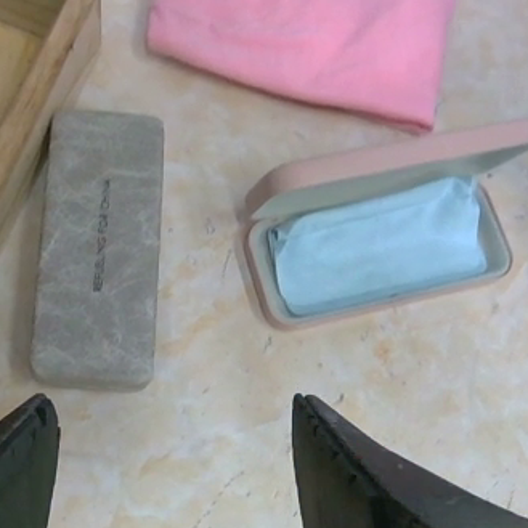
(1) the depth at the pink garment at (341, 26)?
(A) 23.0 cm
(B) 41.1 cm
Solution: (B)
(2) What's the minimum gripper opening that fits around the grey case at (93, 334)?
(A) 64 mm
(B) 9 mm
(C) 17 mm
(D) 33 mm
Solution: (A)
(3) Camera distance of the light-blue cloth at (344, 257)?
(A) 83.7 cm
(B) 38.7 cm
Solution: (B)
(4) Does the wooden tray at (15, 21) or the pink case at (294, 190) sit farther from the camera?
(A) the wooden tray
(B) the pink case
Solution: (A)
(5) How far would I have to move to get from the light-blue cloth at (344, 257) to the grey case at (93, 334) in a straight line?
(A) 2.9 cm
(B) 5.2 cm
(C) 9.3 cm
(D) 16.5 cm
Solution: (D)
